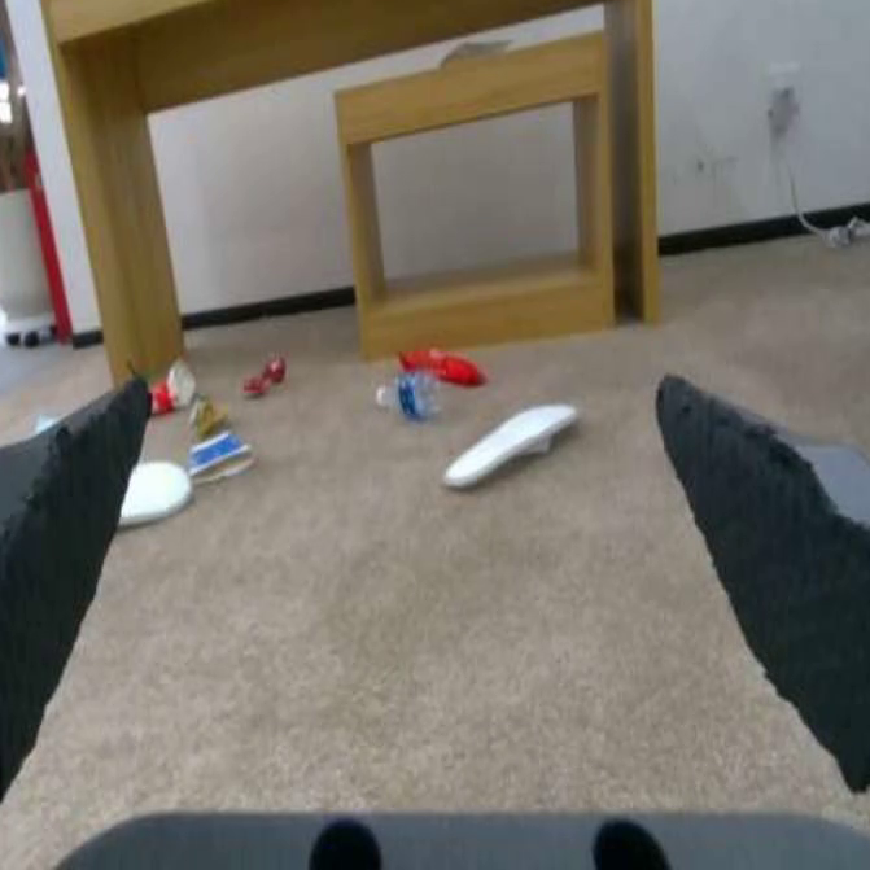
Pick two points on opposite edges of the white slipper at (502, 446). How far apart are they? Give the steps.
Real size ≈ 21.9 cm
Endpoints: (444, 474), (576, 411)
Size in the image = √((576 − 444)² + (474 − 411)²) = 146 px
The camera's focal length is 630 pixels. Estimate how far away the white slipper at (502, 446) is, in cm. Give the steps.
Depth = focal length × real size ÷ size in the image = 630 × 21.9 ÷ 146 = 94.5 cm
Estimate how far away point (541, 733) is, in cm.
51.1
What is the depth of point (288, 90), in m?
2.02
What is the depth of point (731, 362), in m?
1.08
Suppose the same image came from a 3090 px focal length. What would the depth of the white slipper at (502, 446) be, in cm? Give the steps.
Depth = focal length × real size ÷ size in the image = 3090 × 21.9 ÷ 146 = 463.5 cm
